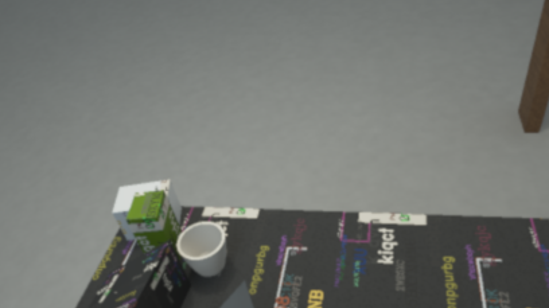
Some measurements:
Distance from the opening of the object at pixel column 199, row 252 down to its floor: 1.6 in
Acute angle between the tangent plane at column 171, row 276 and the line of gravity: 0 degrees
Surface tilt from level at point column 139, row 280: 36 degrees
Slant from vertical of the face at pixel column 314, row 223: 90 degrees
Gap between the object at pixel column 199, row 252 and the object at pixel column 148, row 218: 0.4 in
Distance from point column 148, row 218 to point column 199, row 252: 3.4 in
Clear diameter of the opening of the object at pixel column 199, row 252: 2.0 in
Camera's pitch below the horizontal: 38 degrees
